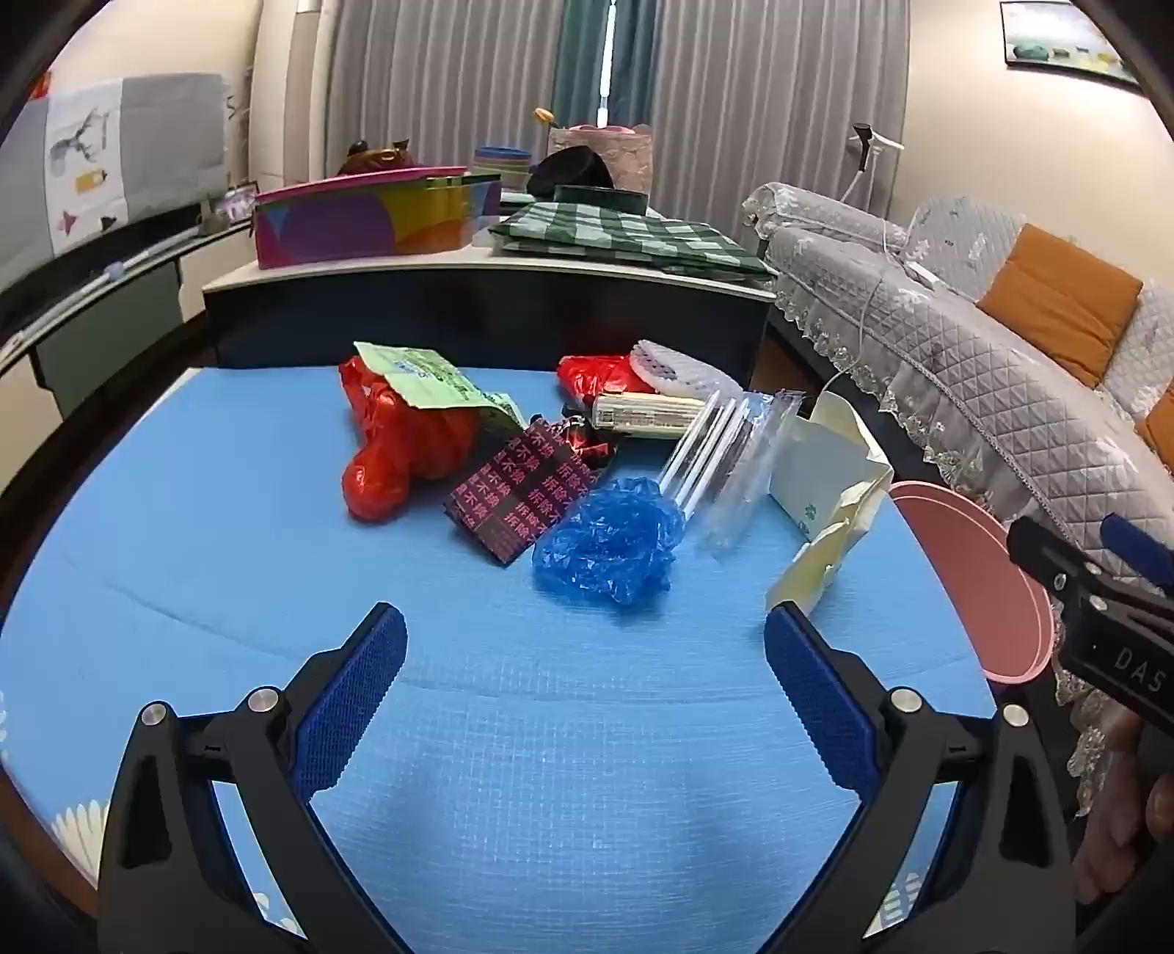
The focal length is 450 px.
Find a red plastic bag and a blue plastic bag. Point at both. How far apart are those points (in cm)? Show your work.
Red plastic bag: pixel (409, 442), depth ≈ 23.1 cm
Blue plastic bag: pixel (613, 548), depth ≈ 21.1 cm
Offset across the image ≈ 12.1 cm
Depth offset = 23.1 - 21.1 = 2.0 cm
Straight-line distance = √(offset across the image² + depth offset²) = √(12.1² + 2.0²) = 12.3 cm
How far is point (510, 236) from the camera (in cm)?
34.7
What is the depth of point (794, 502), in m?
0.270
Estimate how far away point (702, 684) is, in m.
0.187
